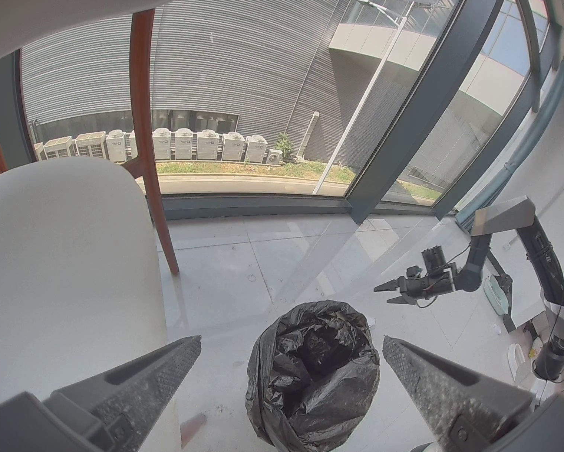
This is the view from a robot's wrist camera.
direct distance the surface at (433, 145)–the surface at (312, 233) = 112 centimeters.
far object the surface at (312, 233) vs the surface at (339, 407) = The surface at (312, 233).
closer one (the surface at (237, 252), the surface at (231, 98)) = The surface at (231, 98).
